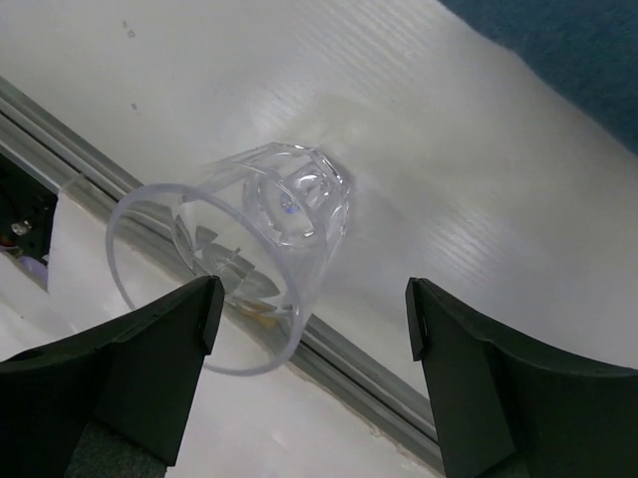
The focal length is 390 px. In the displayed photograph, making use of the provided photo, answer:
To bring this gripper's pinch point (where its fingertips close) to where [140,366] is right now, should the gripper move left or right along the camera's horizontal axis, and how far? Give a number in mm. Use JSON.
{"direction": "left", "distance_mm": 38}

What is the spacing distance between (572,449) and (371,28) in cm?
16.2

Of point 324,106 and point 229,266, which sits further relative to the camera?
point 229,266

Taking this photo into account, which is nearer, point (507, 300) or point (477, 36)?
point (477, 36)

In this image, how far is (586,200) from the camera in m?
0.166

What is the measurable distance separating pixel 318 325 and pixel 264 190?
0.095 metres

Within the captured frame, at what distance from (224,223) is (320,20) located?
0.126 metres

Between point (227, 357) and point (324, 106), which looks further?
point (227, 357)

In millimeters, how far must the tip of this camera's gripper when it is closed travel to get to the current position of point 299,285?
86

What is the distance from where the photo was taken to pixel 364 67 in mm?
172

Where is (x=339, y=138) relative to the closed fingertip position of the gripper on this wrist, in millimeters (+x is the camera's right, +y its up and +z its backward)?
(11, 67, -43)

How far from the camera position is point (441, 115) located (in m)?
0.171

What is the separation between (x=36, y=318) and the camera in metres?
0.375

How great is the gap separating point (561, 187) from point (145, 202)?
0.784ft

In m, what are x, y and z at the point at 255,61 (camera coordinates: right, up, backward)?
(-0.035, 0.085, -0.189)

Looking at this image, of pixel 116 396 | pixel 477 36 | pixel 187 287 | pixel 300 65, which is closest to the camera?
pixel 116 396

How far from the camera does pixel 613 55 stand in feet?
0.443

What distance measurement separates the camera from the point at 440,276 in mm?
208

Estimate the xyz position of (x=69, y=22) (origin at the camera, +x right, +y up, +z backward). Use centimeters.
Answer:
(-14.4, 11.9, -21.5)

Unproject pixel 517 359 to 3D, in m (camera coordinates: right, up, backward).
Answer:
(0.034, -0.023, -0.070)

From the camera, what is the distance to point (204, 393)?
1.080 feet

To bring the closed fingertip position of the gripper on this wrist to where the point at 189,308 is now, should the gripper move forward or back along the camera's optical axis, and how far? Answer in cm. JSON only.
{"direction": "back", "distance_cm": 2.5}

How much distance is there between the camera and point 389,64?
0.168 m

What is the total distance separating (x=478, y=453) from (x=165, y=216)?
0.756 feet

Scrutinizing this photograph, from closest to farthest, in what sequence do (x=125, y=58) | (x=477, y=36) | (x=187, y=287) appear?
(x=187, y=287) < (x=477, y=36) < (x=125, y=58)

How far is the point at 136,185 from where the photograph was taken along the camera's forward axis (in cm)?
25.5

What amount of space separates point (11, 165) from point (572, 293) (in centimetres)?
36.9
